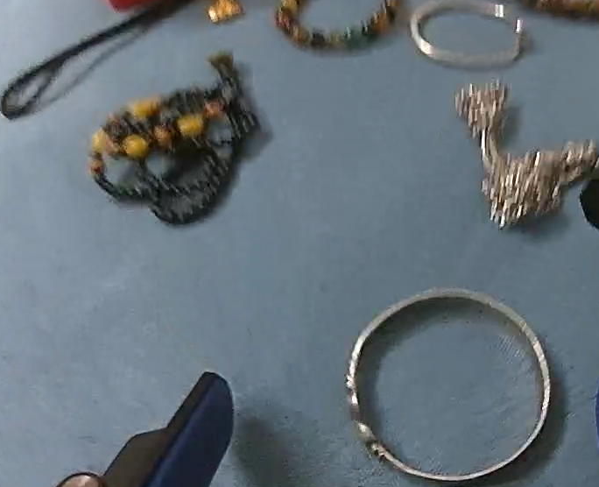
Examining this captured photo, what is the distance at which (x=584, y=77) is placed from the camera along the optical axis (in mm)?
181

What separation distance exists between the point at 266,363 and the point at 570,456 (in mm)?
79

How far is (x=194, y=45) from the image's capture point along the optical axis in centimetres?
23.1

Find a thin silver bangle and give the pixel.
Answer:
[450, 393]

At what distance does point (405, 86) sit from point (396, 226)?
66 mm

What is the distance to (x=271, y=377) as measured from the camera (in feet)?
0.44

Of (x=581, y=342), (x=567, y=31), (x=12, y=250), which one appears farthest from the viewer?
(x=567, y=31)

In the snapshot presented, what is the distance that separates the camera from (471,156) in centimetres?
16.5

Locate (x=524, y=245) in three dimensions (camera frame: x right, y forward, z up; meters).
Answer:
(0.063, 0.142, -0.001)

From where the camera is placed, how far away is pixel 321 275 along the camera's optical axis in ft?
0.49

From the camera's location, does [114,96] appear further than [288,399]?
Yes

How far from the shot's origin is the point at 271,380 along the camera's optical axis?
0.436 ft

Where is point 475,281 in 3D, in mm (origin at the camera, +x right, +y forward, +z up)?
(47, 139, -11)

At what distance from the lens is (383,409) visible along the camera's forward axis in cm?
12.4

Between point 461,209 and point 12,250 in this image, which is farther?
point 12,250

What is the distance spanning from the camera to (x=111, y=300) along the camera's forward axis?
155mm

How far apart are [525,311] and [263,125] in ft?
0.36

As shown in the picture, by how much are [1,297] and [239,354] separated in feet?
0.30
